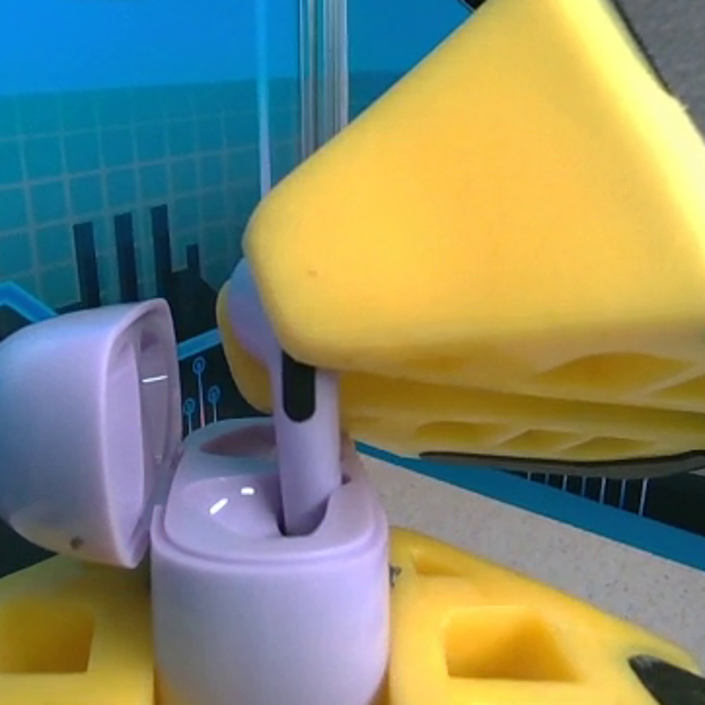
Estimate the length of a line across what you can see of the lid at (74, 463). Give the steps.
Real size ≈ 2.4 cm
Opposite edges: (74, 312), (74, 556)
Size in the image = 556 − 312 = 244 px
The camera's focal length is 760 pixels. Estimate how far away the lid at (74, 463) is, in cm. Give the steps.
Distance from the camera = focal length × real size ÷ size in the image = 760 × 2.4 ÷ 244 = 7.5 cm
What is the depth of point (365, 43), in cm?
79.1
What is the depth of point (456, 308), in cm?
5.9
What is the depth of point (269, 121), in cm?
79.3
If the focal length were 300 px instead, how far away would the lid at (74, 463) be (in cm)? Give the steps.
Distance from the camera = focal length × real size ÷ size in the image = 300 × 2.4 ÷ 244 = 3.0 cm
